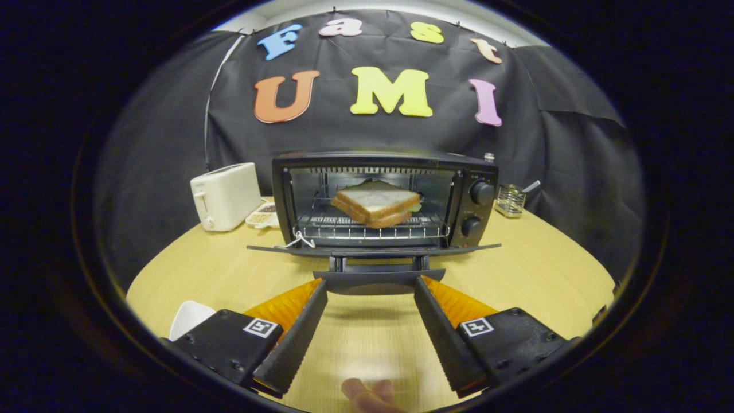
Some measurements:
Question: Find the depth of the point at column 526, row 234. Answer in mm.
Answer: 395

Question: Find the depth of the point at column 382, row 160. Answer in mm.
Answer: 233

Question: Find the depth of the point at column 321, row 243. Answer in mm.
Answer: 312

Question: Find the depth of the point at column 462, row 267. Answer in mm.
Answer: 302

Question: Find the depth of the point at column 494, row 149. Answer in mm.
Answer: 721

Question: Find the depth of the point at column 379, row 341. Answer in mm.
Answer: 168

